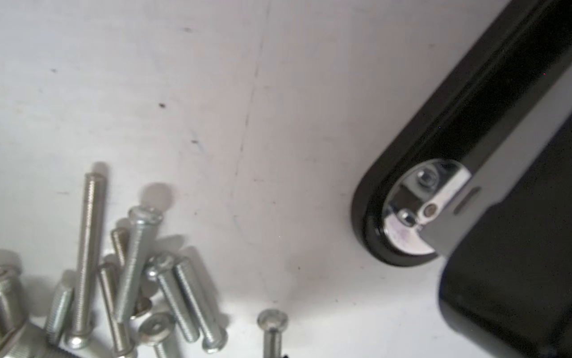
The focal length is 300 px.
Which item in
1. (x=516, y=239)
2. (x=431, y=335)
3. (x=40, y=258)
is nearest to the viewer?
(x=516, y=239)

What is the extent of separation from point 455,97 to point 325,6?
4.1cm

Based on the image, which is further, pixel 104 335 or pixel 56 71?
pixel 104 335

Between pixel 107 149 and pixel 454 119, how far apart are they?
0.094 metres

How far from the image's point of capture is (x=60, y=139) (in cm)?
7.7

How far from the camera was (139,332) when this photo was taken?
0.317 feet

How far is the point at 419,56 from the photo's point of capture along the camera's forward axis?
0.088 meters

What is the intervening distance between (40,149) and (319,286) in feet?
0.304

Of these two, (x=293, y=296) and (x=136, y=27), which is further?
(x=293, y=296)

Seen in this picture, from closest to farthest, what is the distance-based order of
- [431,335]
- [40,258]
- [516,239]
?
[516,239], [40,258], [431,335]

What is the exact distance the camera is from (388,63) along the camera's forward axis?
87 mm

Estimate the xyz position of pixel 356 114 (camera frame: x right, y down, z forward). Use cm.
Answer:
(1.9, -1.7, 8.9)

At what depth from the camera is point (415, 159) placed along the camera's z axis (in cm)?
8.8

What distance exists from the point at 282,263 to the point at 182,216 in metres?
0.036

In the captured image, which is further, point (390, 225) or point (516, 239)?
point (390, 225)

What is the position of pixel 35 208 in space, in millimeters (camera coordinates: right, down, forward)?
(-72, 8, 80)

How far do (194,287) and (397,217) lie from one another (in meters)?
0.067

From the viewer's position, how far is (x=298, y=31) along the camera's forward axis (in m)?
0.081

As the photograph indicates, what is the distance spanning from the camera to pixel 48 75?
0.073 m

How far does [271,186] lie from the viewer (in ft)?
0.298

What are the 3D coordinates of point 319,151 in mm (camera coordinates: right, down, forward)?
(10, -7, 91)

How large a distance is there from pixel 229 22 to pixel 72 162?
0.179 feet

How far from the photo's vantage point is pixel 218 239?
93 millimetres
